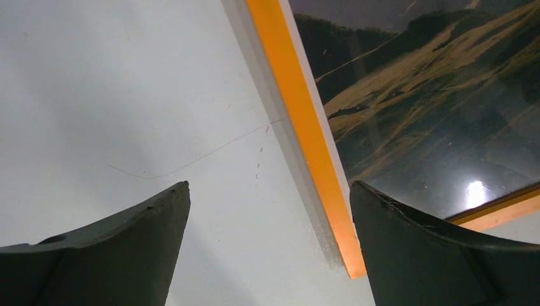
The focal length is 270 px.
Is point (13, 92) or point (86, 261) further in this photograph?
point (13, 92)

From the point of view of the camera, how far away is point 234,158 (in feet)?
0.80

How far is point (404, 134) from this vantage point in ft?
0.81

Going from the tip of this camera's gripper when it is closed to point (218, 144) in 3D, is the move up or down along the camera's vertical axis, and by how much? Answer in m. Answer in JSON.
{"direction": "up", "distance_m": 0.027}

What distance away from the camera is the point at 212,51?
20.9 centimetres

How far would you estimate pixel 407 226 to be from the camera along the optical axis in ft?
0.28

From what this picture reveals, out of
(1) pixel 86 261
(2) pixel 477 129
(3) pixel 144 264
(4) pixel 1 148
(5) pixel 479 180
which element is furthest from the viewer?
(5) pixel 479 180

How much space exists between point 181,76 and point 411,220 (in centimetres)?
18.8

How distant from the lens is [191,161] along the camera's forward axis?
240mm

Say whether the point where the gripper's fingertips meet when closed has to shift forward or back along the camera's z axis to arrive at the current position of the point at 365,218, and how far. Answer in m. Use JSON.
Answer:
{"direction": "back", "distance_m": 0.023}

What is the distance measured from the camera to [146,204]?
109 mm

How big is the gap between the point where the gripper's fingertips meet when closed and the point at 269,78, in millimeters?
106

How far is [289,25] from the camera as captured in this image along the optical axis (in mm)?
202

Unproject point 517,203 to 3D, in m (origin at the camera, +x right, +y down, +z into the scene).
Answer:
(0.254, 0.051, 0.281)

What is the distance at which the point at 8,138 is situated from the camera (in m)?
0.22

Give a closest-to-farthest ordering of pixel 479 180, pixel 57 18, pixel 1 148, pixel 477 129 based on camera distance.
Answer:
pixel 57 18
pixel 1 148
pixel 477 129
pixel 479 180

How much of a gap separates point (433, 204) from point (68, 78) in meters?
0.35

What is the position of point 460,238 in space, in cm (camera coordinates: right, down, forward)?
(5.1, 2.3, 7.3)

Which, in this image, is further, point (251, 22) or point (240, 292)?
point (240, 292)

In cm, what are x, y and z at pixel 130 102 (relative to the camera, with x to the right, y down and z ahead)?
(-11.2, -4.0, 21.6)

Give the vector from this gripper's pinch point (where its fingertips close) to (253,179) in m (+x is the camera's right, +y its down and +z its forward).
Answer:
(-0.015, 0.005, 0.104)

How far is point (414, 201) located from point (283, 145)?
0.15m

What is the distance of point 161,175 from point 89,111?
0.247 ft

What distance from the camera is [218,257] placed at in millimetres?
283

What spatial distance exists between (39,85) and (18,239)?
0.493 feet

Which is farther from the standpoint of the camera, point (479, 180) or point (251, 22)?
point (479, 180)

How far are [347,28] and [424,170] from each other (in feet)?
0.50
